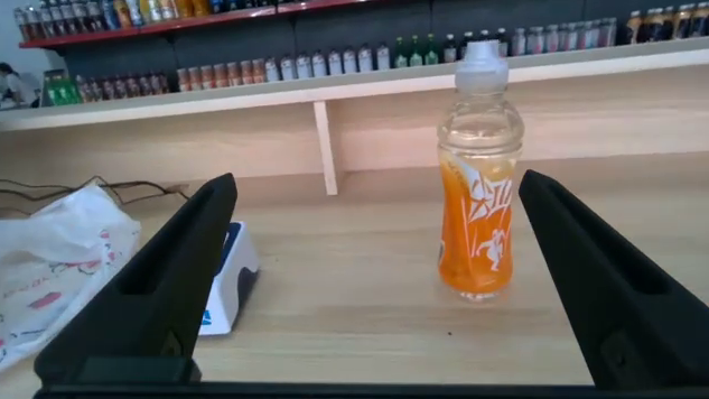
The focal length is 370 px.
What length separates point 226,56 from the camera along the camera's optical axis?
2122mm

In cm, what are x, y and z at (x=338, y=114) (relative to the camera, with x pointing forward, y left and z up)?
(60.4, 2.6, 13.9)

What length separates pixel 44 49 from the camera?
2.021 meters

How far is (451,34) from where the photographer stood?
1904 mm

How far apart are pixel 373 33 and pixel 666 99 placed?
1.643 m

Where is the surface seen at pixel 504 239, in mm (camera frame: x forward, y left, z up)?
(320, -131, -35)

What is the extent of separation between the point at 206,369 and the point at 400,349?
16.3cm

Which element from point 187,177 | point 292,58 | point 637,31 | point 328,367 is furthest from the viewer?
point 292,58

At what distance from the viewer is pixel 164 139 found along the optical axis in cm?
69.4

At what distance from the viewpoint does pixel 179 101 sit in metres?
0.609

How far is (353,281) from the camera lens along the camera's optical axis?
384mm

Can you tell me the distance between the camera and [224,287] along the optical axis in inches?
13.05

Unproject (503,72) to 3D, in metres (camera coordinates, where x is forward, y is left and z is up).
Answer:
(0.272, -0.111, 0.095)

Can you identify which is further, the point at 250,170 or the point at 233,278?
the point at 250,170

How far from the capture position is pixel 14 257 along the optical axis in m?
0.505

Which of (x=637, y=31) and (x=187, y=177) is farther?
(x=637, y=31)

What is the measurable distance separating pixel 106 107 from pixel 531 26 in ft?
6.299

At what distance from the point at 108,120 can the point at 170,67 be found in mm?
1823

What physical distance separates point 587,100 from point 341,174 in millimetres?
397

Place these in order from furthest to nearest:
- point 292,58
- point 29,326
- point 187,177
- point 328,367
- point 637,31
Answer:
point 292,58 → point 637,31 → point 187,177 → point 29,326 → point 328,367

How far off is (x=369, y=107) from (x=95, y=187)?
0.423 m

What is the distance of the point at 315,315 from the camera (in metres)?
0.347

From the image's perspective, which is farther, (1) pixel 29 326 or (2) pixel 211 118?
(2) pixel 211 118
